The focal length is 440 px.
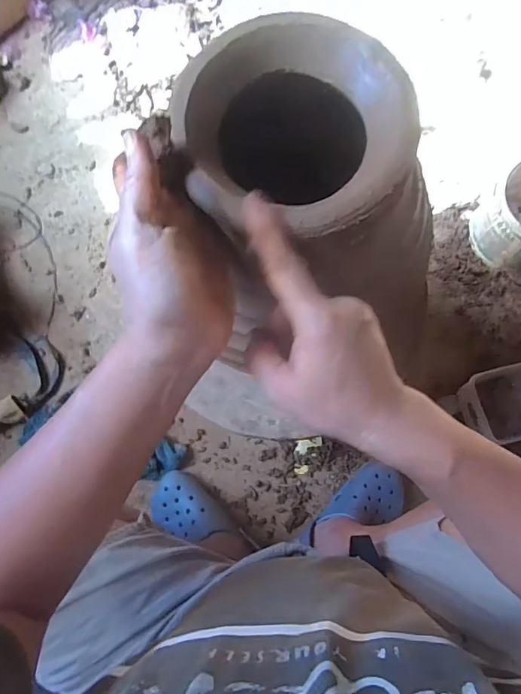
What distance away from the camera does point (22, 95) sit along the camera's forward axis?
105.8 centimetres

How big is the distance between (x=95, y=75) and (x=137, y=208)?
98.9 centimetres

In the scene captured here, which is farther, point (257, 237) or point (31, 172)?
point (31, 172)

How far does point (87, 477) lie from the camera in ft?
0.912

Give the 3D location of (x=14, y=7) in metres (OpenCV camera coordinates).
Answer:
(-0.530, -0.725, 1.083)

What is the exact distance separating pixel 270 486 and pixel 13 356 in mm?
568

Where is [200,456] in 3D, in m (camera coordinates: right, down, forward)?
(-0.112, 0.215, 0.827)

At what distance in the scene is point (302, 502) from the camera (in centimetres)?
79.7

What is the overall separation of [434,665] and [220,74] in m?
0.417

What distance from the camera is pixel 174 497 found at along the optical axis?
75.8 cm

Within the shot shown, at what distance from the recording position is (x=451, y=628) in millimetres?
450

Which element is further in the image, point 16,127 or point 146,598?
point 16,127

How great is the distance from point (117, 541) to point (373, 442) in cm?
34.2

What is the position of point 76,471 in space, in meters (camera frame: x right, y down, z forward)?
(-0.116, 0.081, 0.278)

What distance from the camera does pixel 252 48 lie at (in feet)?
1.149

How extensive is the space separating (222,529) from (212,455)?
14.8 centimetres

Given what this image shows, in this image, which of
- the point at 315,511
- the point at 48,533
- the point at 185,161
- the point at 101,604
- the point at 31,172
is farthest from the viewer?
the point at 31,172

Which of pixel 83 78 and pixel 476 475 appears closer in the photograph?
pixel 476 475

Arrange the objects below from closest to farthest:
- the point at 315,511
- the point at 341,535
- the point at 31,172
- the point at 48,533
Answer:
1. the point at 48,533
2. the point at 341,535
3. the point at 315,511
4. the point at 31,172

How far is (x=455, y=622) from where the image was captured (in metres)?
0.452

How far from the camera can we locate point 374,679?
0.742ft

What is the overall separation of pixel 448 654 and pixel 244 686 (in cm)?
12.8

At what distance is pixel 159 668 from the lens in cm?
25.1
